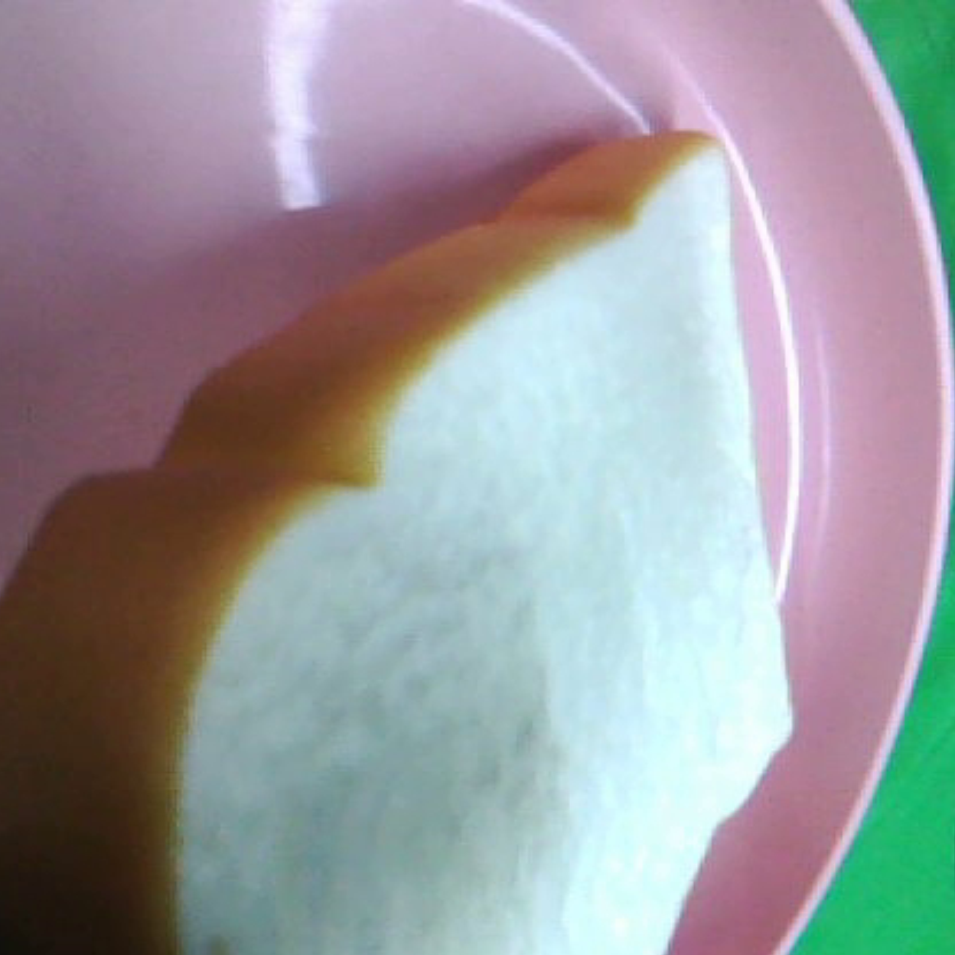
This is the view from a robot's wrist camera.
Distance from the jaw tips to the pink plate @ [92, 193] along the approach axis? -> 35 millimetres
What left-right shift would put the TCP in line with the pink plate @ [92, 193]? -> Left 54 millimetres
Based on the hand-eye camera, up or down to aim at the pink plate @ [92, 193]? -> Up
